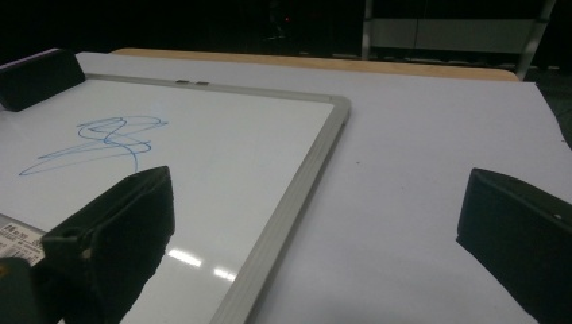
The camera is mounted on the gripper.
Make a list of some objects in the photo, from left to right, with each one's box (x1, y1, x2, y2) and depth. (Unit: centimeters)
black whiteboard eraser: [0, 49, 85, 111], 37.7 cm
whiteboard: [0, 74, 349, 323], 25.1 cm
black whiteboard eraser: [457, 169, 572, 323], 7.9 cm

